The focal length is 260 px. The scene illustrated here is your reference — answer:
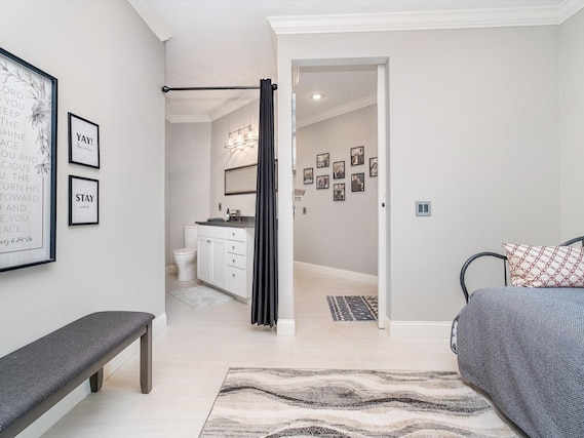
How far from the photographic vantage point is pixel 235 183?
4.02 metres

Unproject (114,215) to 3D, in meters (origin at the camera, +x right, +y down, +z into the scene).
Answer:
(-1.19, -0.02, 1.70)

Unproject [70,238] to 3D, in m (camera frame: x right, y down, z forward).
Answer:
(-1.20, 0.11, 1.36)

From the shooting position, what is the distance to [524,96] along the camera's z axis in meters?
2.11

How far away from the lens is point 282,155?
2214 mm

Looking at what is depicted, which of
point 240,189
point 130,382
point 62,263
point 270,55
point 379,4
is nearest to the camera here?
point 62,263

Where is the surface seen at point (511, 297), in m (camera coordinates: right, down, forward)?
(1.10, 0.39, 1.30)

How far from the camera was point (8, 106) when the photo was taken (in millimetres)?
1030

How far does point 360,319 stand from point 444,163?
1.62m

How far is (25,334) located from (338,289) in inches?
122

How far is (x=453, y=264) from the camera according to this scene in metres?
2.17

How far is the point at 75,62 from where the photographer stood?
1388 mm

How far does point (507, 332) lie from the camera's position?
1216 millimetres

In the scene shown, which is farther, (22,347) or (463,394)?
(463,394)

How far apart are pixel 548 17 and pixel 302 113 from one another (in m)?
2.97

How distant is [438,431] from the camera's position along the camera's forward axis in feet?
3.97

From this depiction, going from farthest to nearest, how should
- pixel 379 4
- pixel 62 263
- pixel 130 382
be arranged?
pixel 379 4
pixel 130 382
pixel 62 263

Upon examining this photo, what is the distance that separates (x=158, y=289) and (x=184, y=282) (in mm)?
1573

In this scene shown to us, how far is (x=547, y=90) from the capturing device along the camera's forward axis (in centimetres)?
210

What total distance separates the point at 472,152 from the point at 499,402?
175 centimetres

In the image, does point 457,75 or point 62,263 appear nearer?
point 62,263

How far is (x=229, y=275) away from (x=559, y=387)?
2721 mm

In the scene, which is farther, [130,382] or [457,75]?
[457,75]
